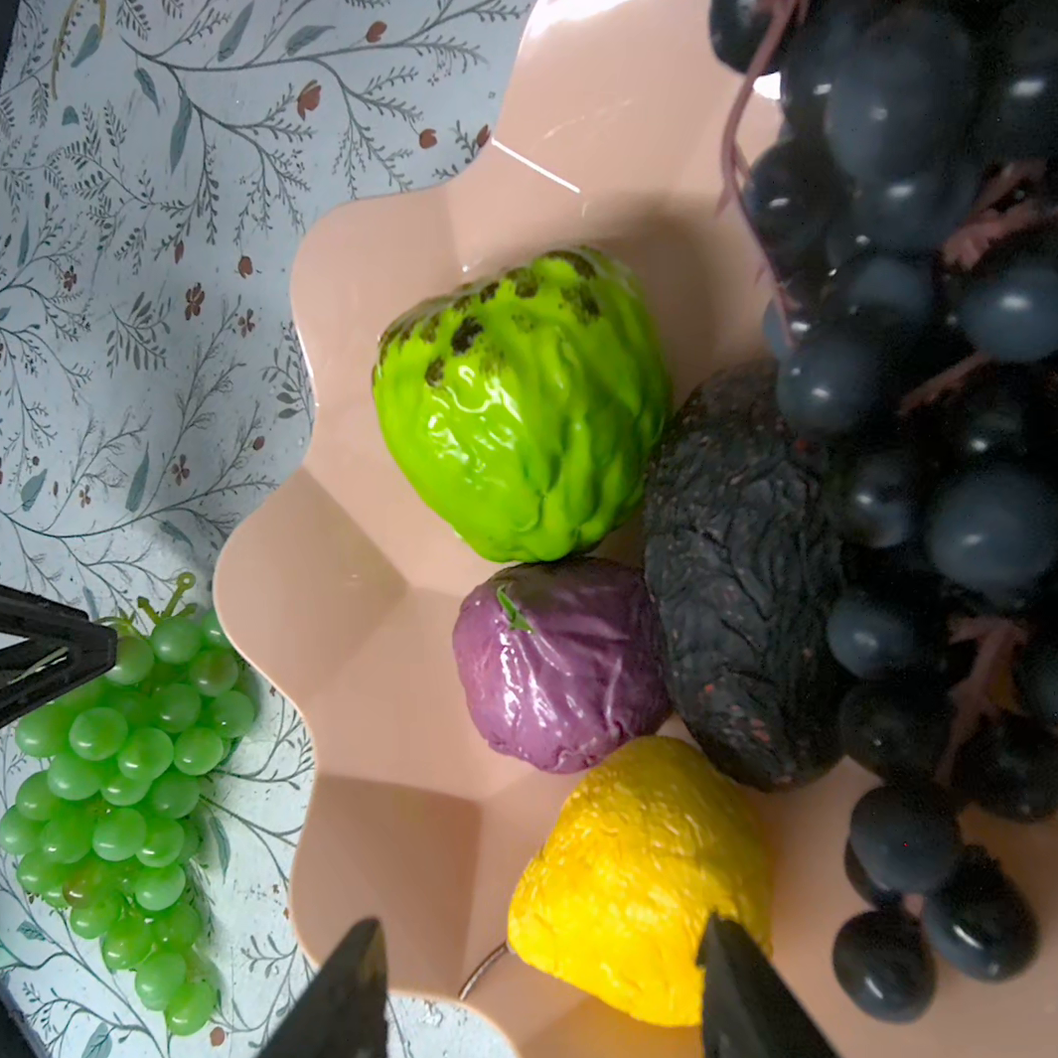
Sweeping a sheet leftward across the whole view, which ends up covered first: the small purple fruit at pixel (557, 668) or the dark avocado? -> the dark avocado
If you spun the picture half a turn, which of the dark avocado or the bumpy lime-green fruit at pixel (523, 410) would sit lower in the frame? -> the bumpy lime-green fruit
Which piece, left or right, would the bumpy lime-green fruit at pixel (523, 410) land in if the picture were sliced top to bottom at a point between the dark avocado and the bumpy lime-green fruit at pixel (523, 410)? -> left
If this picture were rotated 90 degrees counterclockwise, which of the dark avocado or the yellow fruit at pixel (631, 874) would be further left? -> the dark avocado
